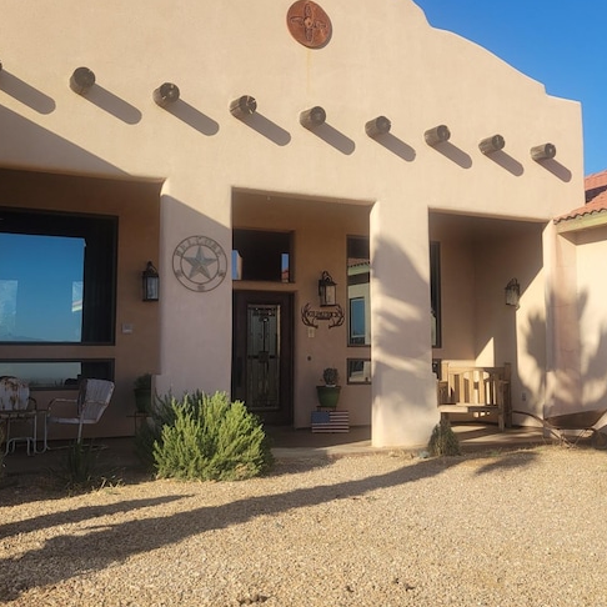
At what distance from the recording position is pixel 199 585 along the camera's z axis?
16.6 ft

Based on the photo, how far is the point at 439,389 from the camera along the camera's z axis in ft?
45.3

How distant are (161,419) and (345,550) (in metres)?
3.69

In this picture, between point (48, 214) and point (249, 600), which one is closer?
point (249, 600)

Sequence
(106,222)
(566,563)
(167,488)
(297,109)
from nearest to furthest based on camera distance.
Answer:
(566,563) → (167,488) → (297,109) → (106,222)

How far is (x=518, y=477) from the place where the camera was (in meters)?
8.90

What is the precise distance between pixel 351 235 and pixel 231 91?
456 centimetres

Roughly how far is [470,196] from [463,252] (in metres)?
3.49

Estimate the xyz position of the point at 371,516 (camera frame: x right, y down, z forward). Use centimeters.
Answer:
(57, 179, 701)

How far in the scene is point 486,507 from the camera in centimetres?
746

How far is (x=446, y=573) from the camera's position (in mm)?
5375

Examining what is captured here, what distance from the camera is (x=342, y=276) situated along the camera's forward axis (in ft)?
45.4

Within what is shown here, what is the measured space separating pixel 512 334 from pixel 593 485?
553 centimetres

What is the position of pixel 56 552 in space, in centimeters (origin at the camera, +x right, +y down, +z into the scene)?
(-169, 170, 578)

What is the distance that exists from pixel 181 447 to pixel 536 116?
732 centimetres

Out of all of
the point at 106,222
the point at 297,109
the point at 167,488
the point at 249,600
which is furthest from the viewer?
the point at 106,222

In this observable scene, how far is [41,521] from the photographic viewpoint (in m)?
6.73

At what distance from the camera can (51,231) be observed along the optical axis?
1214cm

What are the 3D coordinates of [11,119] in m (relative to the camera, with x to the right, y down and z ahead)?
(-3.13, -1.98, 8.89)

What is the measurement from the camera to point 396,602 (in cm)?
478

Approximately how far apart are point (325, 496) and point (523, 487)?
2.09 metres

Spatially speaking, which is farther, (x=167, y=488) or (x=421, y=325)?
(x=421, y=325)

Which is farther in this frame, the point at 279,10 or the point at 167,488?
the point at 279,10
